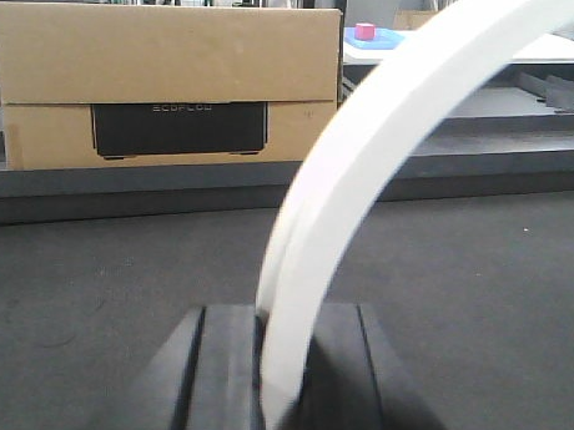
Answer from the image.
Operator: Distance between the surface at 446,411 and the white curved strip at pixel 408,110 please
Use a full sentence.
Robot: The straight-line distance between the surface at 446,411 and the white curved strip at pixel 408,110 is 0.554 meters.
Operator: How far is it from the surface at 10,124 over to the surface at 79,182? Use a full sentence.
Robot: In the real scene, the surface at 10,124 and the surface at 79,182 are separated by 0.117 meters, point to point.
Operator: From where this photo was taken, how far away is the surface at 186,89? Use a full sentence.
Robot: In camera coordinates, the surface at 186,89 has a depth of 0.850 meters.
Operator: Depth difference? the surface at 79,182 vs. the white curved strip at pixel 408,110. Use a full sentence.
Robot: Measured from the camera, the surface at 79,182 sits behind the white curved strip at pixel 408,110 by 0.749 meters.
Operator: Quick one: depth of the surface at 439,215? Use a full sentence.
Robot: The image puts the surface at 439,215 at a depth of 0.954 meters.
